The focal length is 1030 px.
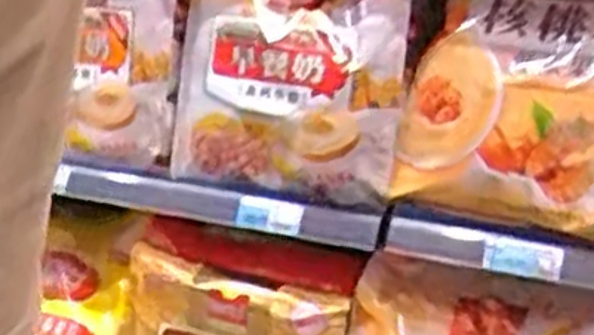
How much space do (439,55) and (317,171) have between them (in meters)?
0.194

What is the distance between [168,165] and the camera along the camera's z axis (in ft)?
4.355

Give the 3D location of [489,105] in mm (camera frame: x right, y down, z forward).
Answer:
(209, -67, 1146)

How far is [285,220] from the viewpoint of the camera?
1252 millimetres

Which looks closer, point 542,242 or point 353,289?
point 542,242

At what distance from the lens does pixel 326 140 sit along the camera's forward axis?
1.221 m

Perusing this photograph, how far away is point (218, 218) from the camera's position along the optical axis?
4.247 ft

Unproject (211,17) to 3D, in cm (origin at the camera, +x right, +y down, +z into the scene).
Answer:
(-10.8, -18.8, 128.9)

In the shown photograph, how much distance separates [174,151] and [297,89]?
0.197m

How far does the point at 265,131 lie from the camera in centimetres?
125.8

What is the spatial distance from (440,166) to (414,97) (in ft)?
0.282

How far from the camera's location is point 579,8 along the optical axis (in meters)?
1.130

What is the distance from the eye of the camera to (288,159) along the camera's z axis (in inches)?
48.94

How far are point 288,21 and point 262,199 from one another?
8.51 inches

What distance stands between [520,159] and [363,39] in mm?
225

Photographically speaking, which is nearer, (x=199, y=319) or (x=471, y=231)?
(x=471, y=231)

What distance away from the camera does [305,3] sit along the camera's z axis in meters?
1.231

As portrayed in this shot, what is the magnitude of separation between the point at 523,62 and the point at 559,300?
0.268 m

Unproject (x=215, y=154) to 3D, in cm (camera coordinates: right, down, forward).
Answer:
(-10.3, -1.6, 130.0)

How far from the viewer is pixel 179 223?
1.328 m

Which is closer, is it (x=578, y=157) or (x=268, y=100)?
(x=578, y=157)
